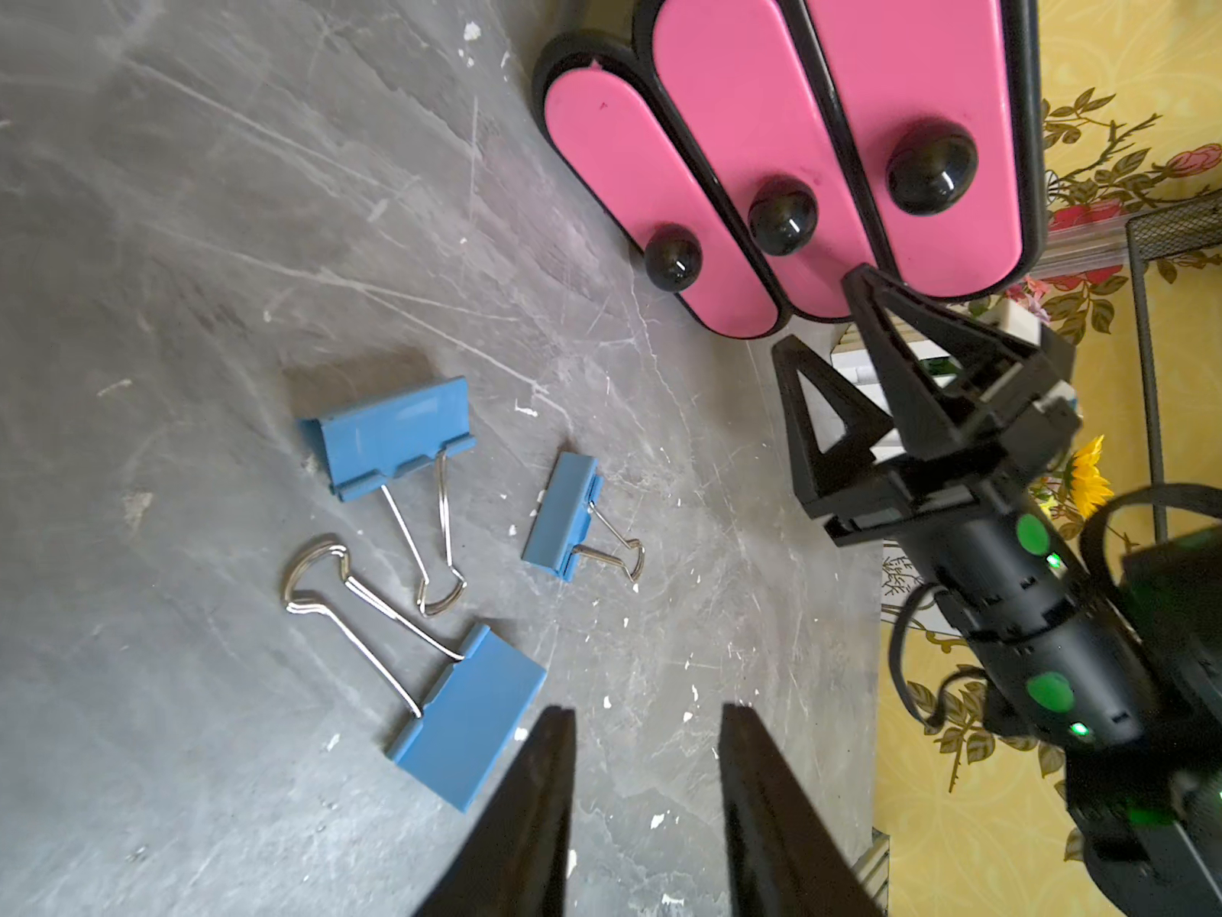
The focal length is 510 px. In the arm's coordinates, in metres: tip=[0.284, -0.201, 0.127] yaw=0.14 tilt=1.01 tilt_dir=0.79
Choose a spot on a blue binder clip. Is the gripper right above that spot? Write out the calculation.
Blue binder clip: pixel (395, 434)
Where the gripper would land: (352, 624)
Offset right in the image ≈ 0.004 m
Offset up in the image ≈ 0.059 m
Image right, in the arm's axes = (cos(yaw), sin(yaw)) = (cos(0.14), sin(0.14)) = (0.990, 0.140)
Image up, in the arm's axes = (-sin(yaw), cos(yaw)) = (-0.140, 0.990)
Move = offset right × image right + offset up × image up = 0.004 × (0.990, 0.140) + 0.059 × (-0.140, 0.990) = (-0.004, 0.059) m
Target = tip + move = (0.284, -0.201) + (-0.004, 0.059) = (0.280, -0.142) m
Distance to move = √((-0.004)² + 0.059²) = 0.059 m
Lined up (within 0.02 m)? 0.059 ≥ 0.02, so no
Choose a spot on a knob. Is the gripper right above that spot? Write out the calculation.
Knob: pixel (935, 160)
Where the gripper would land: (352, 624)
Offset right in the image ≈ 0.131 m
Offset up in the image ≈ 0.154 m
Image right, in the arm's axes = (cos(yaw), sin(yaw)) = (cos(0.14), sin(0.14)) = (0.990, 0.140)
Image up, in the arm's axes = (-sin(yaw), cos(yaw)) = (-0.140, 0.990)
Move = offset right × image right + offset up × image up = 0.131 × (0.990, 0.140) + 0.154 × (-0.140, 0.990) = (0.108, 0.171) m
Target = tip + move = (0.284, -0.201) + (0.108, 0.171) = (0.392, -0.030) m
Distance to move = √(0.108² + 0.171²) = 0.202 m
Lined up (within 0.02 m)? 0.202 ≥ 0.02, so no
